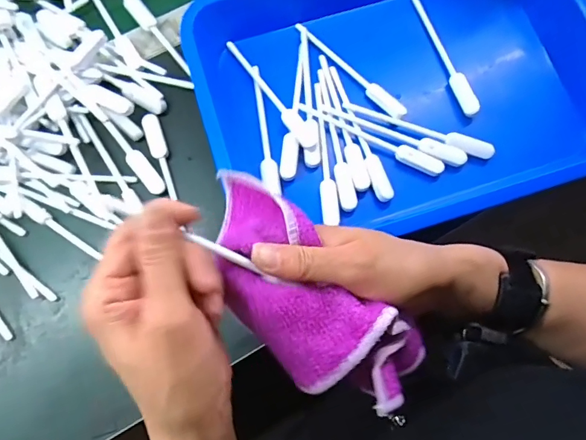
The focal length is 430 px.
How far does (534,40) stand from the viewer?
1.393ft

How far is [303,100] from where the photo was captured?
408 millimetres

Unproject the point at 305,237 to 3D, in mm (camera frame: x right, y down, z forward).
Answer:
(7, 10, 255)

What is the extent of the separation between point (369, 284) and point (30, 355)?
0.30 metres

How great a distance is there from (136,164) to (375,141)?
0.22m

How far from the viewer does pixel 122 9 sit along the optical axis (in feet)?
1.45

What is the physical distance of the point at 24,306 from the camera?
0.37 meters

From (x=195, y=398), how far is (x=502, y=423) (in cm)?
16.8

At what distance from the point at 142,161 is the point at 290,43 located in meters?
0.18

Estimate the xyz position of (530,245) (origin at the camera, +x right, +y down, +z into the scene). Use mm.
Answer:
(817, 86, 1458)

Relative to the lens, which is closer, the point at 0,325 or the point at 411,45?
the point at 0,325

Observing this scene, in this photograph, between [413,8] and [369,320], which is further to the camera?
[413,8]

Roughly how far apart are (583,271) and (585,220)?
116.6 cm

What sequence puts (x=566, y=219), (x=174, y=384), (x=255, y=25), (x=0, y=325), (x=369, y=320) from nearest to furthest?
(x=174, y=384), (x=369, y=320), (x=0, y=325), (x=255, y=25), (x=566, y=219)

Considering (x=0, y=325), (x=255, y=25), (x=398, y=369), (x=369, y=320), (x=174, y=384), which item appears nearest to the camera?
(x=174, y=384)

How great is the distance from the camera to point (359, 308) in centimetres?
24.2

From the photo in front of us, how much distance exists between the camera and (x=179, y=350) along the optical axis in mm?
207

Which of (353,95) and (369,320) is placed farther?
(353,95)

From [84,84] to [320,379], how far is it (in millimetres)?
323

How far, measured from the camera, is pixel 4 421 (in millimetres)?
355

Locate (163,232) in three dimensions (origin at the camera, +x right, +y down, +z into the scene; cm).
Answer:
(-6.7, 0.6, 22.2)

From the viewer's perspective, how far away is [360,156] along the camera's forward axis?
1.290ft

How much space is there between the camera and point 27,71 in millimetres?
393
